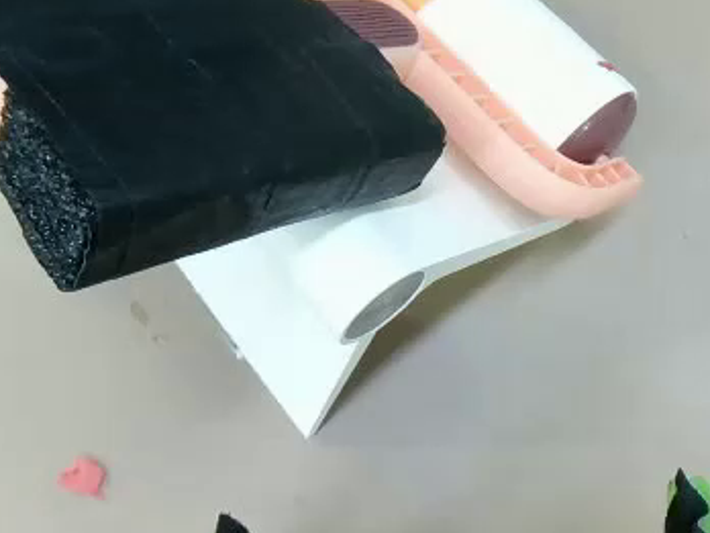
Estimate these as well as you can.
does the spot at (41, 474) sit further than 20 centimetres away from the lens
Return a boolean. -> true
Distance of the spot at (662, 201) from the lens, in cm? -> Somewhere near 23.3 centimetres.
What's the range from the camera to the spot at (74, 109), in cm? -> The spot at (74, 109) sits about 11.0 centimetres away.
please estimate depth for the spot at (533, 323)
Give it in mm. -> Estimated at 236 millimetres.
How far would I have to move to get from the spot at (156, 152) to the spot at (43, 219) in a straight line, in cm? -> About 2.0 centimetres.
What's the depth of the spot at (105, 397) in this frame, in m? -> 0.266 metres, roughly.
